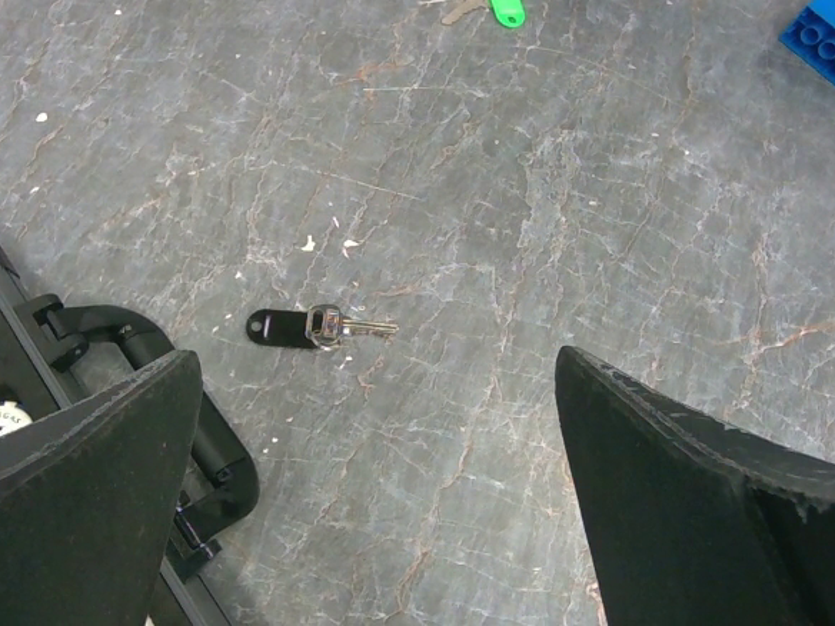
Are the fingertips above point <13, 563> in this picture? Yes.
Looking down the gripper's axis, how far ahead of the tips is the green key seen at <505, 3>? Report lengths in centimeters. It's 37 centimeters.
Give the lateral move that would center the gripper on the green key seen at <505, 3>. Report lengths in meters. For the green key seen at <505, 3>: 0.09 meters right.
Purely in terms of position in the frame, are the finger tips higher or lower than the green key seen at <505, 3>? In the frame, the finger tips appear lower than the green key seen at <505, 3>.
